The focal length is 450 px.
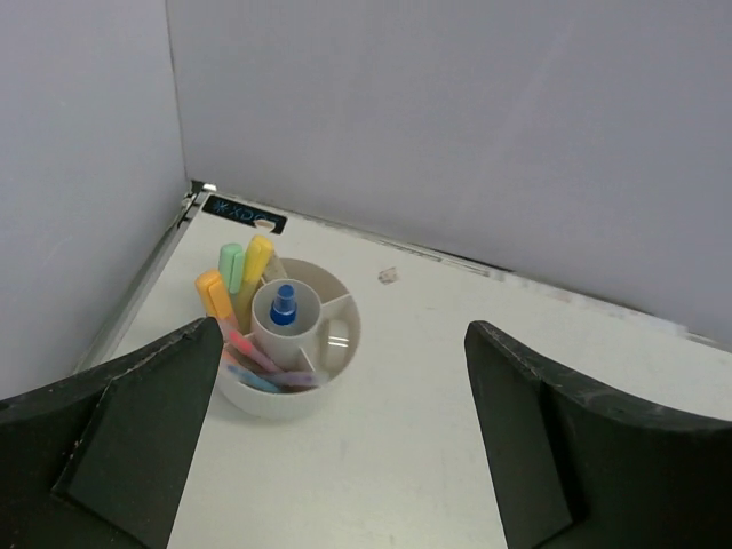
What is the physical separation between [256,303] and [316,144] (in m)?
0.246

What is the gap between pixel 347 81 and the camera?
48.1cm

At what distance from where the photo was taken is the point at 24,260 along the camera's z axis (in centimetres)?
35.8

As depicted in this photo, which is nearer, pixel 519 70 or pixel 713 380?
pixel 519 70

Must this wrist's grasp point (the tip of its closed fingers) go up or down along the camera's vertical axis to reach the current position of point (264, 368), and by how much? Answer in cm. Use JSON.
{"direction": "down", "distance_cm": 6.6}

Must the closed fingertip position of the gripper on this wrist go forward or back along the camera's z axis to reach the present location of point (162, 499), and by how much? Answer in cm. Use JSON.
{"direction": "back", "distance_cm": 4.0}

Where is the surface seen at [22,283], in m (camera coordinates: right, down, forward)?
(-0.275, 0.003, 0.364)

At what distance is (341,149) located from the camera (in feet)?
1.818

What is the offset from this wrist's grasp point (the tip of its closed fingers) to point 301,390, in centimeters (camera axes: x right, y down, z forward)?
(-4.6, 8.5, 26.0)

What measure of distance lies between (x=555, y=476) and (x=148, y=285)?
529 mm

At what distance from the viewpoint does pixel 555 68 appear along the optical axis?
0.431m

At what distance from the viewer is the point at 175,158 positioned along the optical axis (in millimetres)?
578

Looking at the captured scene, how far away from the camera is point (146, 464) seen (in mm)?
101

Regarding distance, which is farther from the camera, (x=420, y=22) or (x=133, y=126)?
(x=133, y=126)

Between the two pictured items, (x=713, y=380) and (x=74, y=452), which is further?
(x=713, y=380)

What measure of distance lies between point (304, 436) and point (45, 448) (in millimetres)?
412

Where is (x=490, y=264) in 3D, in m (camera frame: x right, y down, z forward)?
(0.200, -0.021, 0.676)

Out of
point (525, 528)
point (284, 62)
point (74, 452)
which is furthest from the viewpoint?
point (284, 62)

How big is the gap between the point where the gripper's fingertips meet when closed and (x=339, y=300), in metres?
0.298

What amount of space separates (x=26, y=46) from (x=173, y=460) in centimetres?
32.7

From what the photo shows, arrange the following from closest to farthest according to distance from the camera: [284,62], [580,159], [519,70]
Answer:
[519,70]
[284,62]
[580,159]

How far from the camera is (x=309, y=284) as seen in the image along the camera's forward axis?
18.23 inches

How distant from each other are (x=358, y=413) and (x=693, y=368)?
0.492 meters

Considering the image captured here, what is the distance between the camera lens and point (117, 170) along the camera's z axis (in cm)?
45.3

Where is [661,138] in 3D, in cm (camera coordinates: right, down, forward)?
(32.0, -14.7, 46.7)

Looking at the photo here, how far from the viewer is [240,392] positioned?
1.299ft
